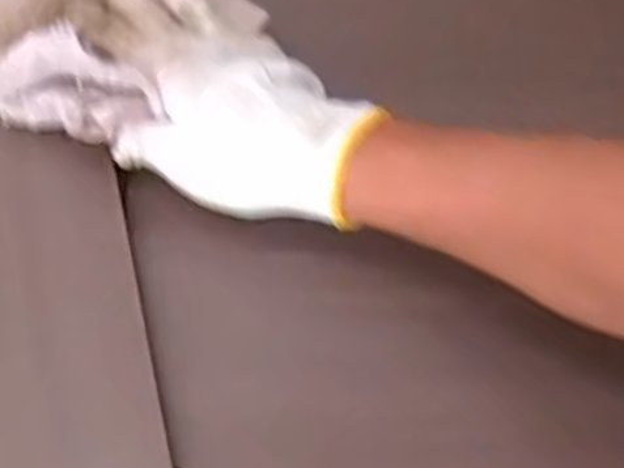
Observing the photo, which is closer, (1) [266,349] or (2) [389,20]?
(1) [266,349]

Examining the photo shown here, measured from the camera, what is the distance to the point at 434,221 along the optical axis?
41.1 centimetres

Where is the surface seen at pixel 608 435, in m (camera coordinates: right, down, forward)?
(0.149, 0.101, 0.470)

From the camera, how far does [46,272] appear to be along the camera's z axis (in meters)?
0.44

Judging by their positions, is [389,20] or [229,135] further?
[389,20]

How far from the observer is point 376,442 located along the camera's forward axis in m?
0.45

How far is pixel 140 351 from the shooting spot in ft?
1.42

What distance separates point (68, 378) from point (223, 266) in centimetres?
9.2

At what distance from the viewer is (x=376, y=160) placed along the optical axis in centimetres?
41.3

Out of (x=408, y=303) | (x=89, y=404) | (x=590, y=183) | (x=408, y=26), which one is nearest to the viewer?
(x=590, y=183)

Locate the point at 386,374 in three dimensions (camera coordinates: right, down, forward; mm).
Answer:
(37, 70, 457)

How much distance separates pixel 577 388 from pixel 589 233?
12.4 cm

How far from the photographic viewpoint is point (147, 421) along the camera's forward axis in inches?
16.46

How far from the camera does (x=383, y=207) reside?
41.8cm

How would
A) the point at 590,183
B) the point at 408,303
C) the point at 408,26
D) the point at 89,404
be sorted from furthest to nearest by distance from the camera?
the point at 408,26 > the point at 408,303 > the point at 89,404 > the point at 590,183

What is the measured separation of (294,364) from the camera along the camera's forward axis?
17.68 inches

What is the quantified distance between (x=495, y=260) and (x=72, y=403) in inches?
8.09

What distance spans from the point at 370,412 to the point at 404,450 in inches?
0.93

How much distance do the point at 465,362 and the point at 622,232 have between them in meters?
0.12

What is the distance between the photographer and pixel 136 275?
0.45m

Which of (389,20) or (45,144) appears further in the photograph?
(389,20)

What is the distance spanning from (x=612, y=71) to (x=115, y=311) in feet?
1.13

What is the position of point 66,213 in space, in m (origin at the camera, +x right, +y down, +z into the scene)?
(-0.124, -0.010, 0.451)
